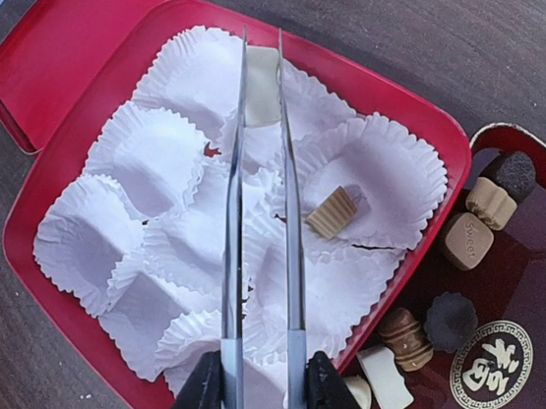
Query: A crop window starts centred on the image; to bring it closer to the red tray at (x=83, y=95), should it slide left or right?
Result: left
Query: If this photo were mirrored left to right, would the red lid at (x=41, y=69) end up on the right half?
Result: yes
